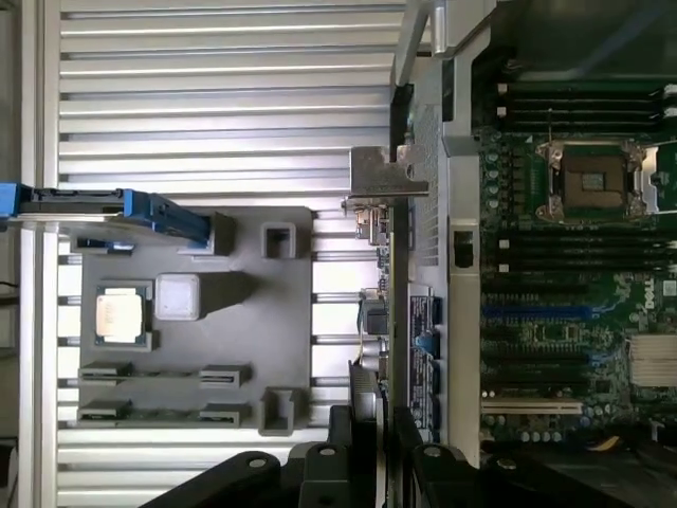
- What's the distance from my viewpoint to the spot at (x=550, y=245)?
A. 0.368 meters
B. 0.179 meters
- A. 0.368 meters
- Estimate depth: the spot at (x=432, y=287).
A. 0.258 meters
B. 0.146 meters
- A. 0.258 meters
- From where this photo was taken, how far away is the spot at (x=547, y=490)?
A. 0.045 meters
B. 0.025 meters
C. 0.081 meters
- C. 0.081 meters
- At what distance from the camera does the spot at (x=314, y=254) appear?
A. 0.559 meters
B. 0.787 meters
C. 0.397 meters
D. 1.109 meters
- C. 0.397 meters
